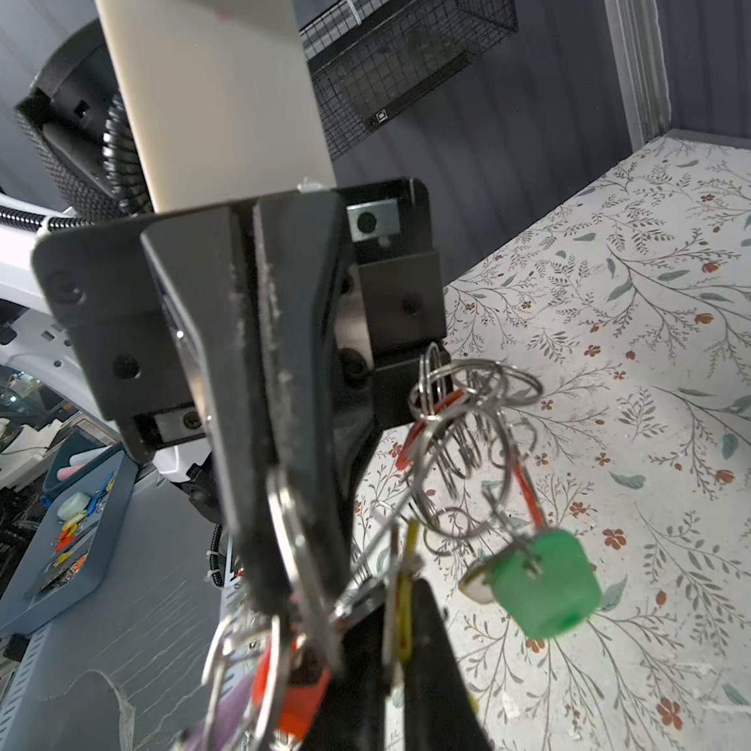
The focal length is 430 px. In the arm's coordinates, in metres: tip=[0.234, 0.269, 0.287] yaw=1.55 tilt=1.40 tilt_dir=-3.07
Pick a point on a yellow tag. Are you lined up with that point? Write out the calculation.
Yellow tag: at (402, 606)
Going straight down, the gripper lands at: (393, 601)
Offset right in the picture ≈ 0.008 m
Offset up in the picture ≈ -0.007 m
Picture right, in the arm's axes = (cos(yaw), sin(yaw)) = (cos(1.55), sin(1.55)) = (0.021, 1.000)
Picture up, in the arm's axes = (-sin(yaw), cos(yaw)) = (-1.000, 0.021)
Move = offset right × picture right + offset up × picture up = 0.008 × (0.021, 1.000) + (-0.007) × (-1.000, 0.021) = (0.007, 0.008) m
New position = tip + move = (0.234, 0.269) + (0.007, 0.008) = (0.241, 0.277) m
Distance to move = √(0.007² + 0.008²) = 0.011 m
Lined up (within 0.02 m)? 0.011 < 0.02, so yes
